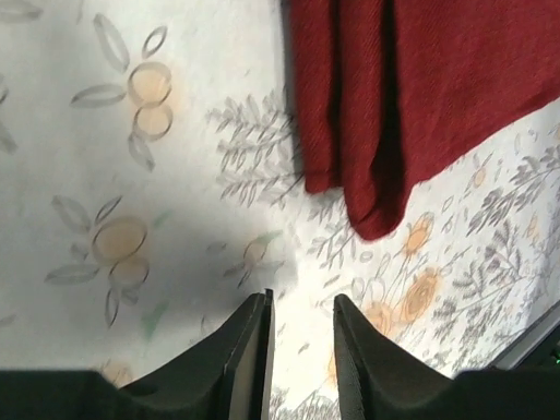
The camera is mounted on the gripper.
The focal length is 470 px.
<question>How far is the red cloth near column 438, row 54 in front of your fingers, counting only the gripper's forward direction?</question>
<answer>6.5 centimetres</answer>
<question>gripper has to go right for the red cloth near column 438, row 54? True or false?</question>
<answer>true</answer>
